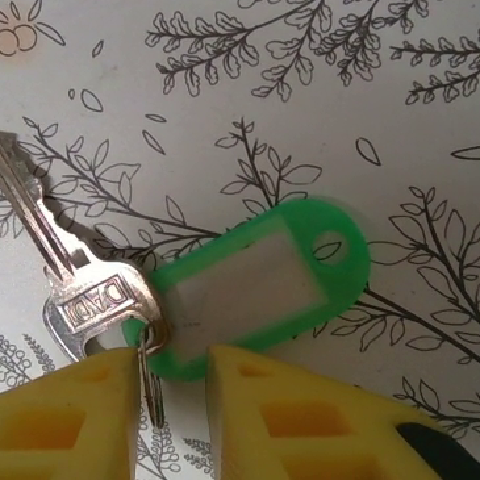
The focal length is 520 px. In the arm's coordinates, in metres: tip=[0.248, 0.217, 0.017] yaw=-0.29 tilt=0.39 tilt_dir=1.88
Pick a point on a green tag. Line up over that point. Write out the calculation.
Green tag: at (262, 280)
Where the gripper would land: (180, 353)
Error right in the picture ≈ 0.015 m
Error up in the picture ≈ 0.015 m
Picture right, in the arm's axes = (cos(yaw), sin(yaw)) = (cos(-0.29), sin(-0.29)) = (0.958, -0.286)
Picture up, in the arm's axes = (-sin(yaw), cos(yaw)) = (0.286, 0.958)
Move = error right · picture right + error up · picture up = 0.015 · (0.958, -0.286) + 0.015 · (0.286, 0.958) = (0.019, 0.010) m
New position = tip + move = (0.248, 0.217) + (0.019, 0.010) = (0.267, 0.227) m
Length of the move = √(0.019² + 0.010²) = 0.021 m
Lined up already (within 0.02 m)? 0.021 ≥ 0.02, so no
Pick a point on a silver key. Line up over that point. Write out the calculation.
Silver key: at (51, 254)
Where the gripper would land: (180, 353)
Error right in the picture ≈ -0.025 m
Error up in the picture ≈ 0.019 m
Picture right, in the arm's axes = (cos(yaw), sin(yaw)) = (cos(-0.29), sin(-0.29)) = (0.958, -0.286)
Picture up, in the arm's axes = (-sin(yaw), cos(yaw)) = (0.286, 0.958)
Move = error right · picture right + error up · picture up = -0.025 · (0.958, -0.286) + 0.019 · (0.286, 0.958) = (-0.019, 0.025) m
New position = tip + move = (0.248, 0.217) + (-0.019, 0.025) = (0.229, 0.242) m
Length of the move = √((-0.019)² + 0.025²) = 0.031 m
Lined up already (within 0.02 m)? 0.031 ≥ 0.02, so no
